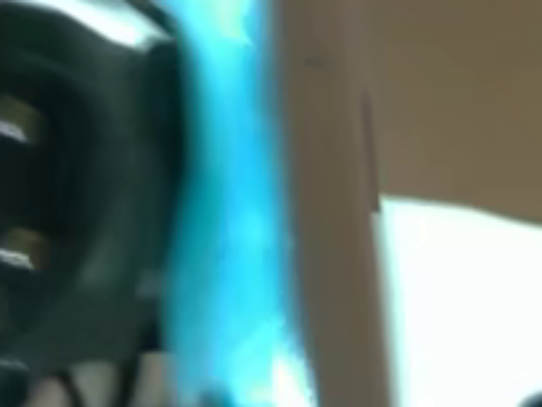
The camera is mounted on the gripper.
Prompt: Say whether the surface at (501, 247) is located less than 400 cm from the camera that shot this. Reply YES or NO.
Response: YES.

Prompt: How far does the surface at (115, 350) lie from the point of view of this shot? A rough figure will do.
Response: Around 14 cm.

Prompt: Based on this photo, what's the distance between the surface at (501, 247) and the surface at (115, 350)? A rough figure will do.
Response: They're about 252 cm apart.

